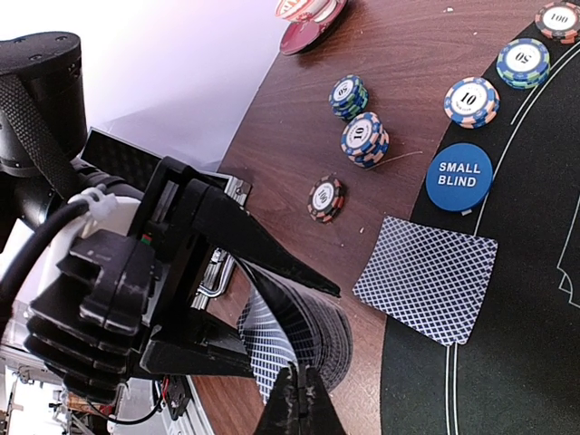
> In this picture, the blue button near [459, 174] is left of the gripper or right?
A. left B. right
B
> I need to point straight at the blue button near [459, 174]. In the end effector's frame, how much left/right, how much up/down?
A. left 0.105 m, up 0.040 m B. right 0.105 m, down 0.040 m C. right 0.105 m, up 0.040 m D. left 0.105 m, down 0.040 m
C
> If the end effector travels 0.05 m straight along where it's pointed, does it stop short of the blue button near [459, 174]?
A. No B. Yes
B
